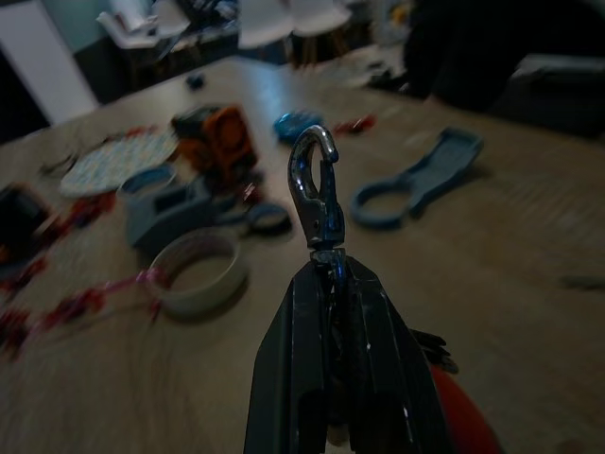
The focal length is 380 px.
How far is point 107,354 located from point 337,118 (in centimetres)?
36.2

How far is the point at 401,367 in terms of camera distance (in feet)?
0.223

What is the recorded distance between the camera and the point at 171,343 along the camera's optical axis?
269 mm

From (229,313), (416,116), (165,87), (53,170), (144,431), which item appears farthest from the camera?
(165,87)

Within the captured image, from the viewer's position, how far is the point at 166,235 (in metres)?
0.333

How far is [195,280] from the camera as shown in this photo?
30.9 centimetres

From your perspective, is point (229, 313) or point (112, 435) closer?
point (112, 435)

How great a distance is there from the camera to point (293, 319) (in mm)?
78

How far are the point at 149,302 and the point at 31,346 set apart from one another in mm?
98

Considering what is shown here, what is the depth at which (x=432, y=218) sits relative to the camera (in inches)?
12.08

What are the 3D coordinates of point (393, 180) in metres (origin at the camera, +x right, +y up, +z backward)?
(0.082, 0.045, -0.343)

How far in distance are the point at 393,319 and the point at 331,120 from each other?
16.88 inches

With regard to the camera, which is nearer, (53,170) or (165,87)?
(53,170)

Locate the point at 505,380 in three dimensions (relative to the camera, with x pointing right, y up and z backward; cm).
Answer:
(10.9, -8.2, -20.1)

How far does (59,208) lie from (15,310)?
17.2cm

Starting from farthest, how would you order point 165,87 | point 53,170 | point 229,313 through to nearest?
point 165,87 → point 53,170 → point 229,313

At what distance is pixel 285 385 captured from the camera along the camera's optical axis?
0.064m

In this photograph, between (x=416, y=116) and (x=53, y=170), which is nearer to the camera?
(x=416, y=116)

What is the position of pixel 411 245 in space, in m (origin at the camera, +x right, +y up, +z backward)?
(0.083, -0.013, -0.289)

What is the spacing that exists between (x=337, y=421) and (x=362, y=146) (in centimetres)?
36.9

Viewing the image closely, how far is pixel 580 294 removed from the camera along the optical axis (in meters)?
0.228

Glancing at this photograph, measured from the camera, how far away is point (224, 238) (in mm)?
316

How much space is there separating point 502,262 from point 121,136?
583 mm
